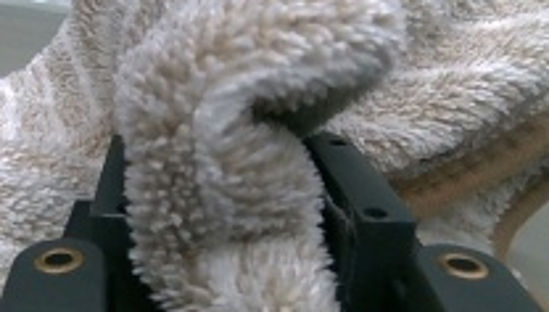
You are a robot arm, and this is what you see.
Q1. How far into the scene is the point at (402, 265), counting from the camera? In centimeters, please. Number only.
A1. 8.1

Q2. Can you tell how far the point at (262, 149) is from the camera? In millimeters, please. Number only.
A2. 74

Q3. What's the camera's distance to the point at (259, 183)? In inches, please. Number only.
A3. 2.9

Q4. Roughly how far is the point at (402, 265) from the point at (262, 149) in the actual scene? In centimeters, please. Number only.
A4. 2.5

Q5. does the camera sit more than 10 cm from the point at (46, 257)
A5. no

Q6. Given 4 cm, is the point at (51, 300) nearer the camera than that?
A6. no

